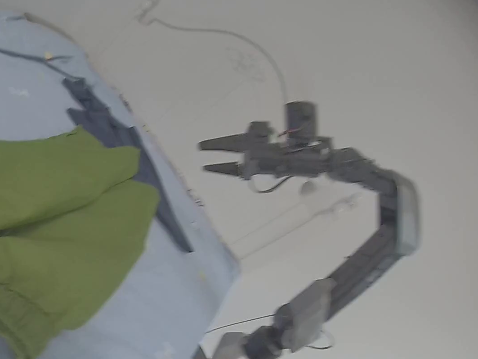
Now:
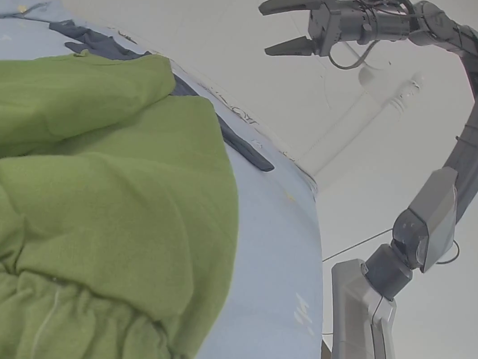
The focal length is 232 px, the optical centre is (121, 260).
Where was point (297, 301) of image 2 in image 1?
[164, 347]
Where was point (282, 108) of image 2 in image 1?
[228, 200]
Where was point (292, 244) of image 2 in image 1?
[180, 311]
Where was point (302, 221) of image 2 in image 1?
[204, 295]
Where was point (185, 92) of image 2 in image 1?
[146, 174]
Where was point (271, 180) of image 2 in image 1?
[189, 260]
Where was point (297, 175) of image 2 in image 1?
[222, 257]
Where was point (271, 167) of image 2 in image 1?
[192, 250]
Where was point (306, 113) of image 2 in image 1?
[247, 208]
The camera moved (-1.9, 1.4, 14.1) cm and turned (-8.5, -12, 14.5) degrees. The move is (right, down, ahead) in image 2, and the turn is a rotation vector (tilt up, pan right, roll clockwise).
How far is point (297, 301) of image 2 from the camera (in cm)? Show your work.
Match in image 1: (164, 347)
Lens distortion: too large to triangulate
Estimated depth ≈ 21.4 cm
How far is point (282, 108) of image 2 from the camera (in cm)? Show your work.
Match in image 1: (228, 200)
Lens distortion: too large to triangulate
Estimated depth ≈ 60.2 cm
